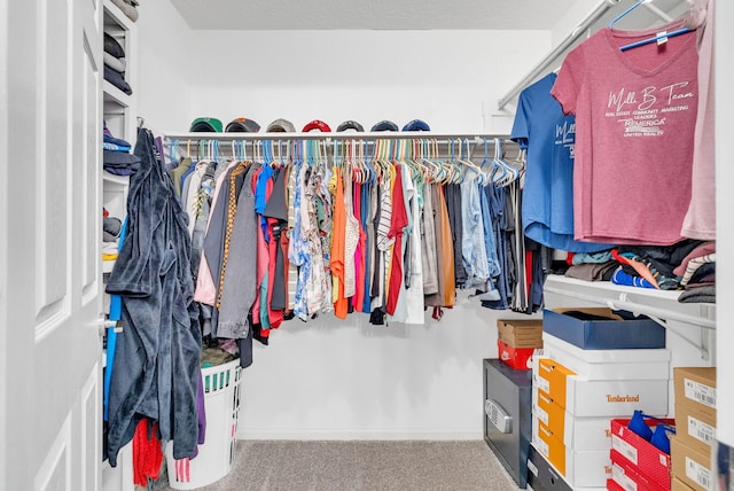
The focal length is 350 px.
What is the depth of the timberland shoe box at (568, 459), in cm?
127.3
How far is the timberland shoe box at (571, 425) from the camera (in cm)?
128.3
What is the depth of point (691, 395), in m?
0.934
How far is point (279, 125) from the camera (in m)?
1.859
